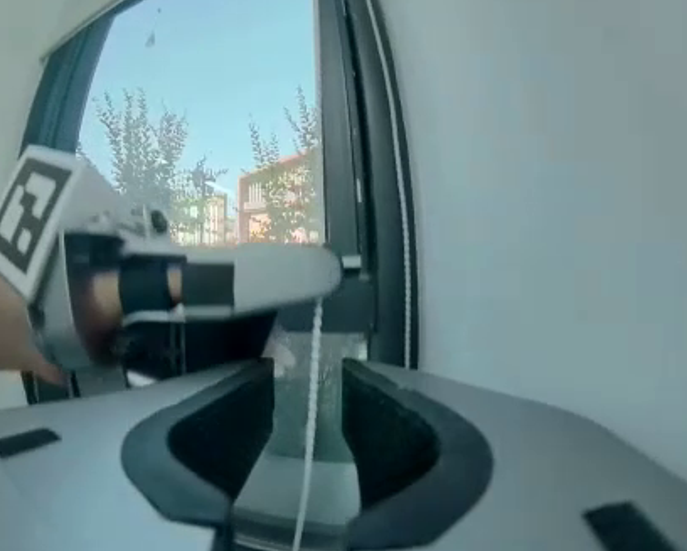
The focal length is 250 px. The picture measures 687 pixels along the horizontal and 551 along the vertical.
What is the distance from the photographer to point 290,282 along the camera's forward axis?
0.11m

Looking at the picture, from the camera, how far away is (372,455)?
0.278ft

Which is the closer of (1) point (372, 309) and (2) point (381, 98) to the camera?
(2) point (381, 98)

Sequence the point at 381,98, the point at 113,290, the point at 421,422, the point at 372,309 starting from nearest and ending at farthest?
the point at 421,422, the point at 113,290, the point at 381,98, the point at 372,309

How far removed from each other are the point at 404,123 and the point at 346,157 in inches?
2.82

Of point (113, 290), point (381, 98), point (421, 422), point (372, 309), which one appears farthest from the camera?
point (372, 309)

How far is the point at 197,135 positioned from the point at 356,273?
327mm

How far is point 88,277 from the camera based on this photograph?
0.258 ft

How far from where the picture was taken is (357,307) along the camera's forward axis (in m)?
0.28

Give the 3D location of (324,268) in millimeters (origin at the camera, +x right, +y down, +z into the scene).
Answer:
(-9, -3, 120)

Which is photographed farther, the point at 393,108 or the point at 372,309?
the point at 372,309

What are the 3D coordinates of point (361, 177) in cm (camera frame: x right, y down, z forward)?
(2.1, -10.5, 26.5)

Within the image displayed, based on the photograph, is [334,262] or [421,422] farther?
[334,262]

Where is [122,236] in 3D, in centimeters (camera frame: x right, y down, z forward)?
(-9.0, -1.3, 8.0)

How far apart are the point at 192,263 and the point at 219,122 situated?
351mm

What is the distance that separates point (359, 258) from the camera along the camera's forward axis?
262 mm

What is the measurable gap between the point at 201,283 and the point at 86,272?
5.4cm

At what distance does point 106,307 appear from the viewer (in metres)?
0.09

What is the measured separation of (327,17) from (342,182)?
0.809 ft

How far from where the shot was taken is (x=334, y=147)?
25.7 cm

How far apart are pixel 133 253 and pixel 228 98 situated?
372 millimetres

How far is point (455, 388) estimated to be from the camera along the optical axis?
0.08 m

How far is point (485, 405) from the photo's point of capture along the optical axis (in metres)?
0.07
